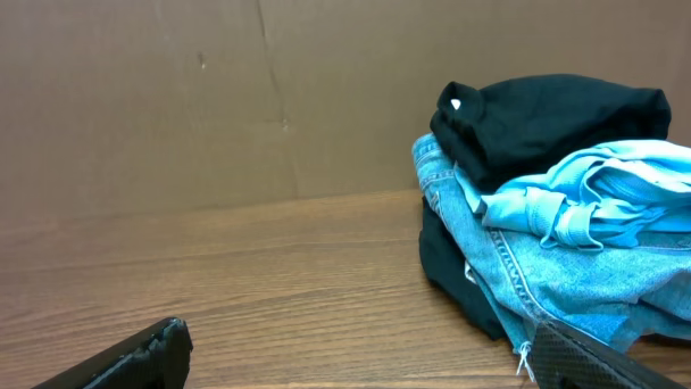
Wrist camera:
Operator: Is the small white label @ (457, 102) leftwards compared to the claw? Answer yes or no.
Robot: no
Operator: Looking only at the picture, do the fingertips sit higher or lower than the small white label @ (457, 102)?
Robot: lower
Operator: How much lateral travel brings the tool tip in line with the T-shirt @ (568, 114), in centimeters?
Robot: right: 19.5 centimeters
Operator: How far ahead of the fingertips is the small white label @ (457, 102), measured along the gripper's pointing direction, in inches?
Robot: 15.3 inches
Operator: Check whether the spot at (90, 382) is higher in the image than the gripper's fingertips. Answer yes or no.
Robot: no
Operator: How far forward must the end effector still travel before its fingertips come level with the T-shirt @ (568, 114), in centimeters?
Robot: 27.9 centimeters
